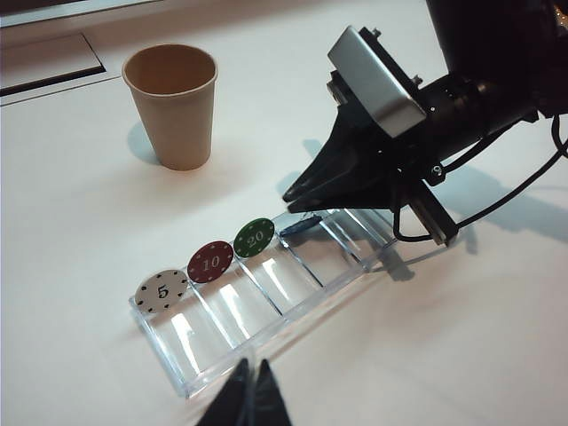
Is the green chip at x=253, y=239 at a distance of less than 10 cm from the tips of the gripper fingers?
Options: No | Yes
No
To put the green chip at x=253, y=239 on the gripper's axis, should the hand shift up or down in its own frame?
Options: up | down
down
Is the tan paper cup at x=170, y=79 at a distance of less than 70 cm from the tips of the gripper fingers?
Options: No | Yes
Yes
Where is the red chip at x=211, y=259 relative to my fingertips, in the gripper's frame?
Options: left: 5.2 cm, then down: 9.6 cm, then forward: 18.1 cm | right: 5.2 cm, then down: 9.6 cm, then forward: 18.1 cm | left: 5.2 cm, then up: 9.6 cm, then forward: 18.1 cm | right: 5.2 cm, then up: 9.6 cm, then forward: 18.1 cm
left: 5.2 cm, then down: 9.6 cm, then forward: 18.1 cm
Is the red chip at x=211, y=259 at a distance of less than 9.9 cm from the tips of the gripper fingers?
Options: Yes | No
No
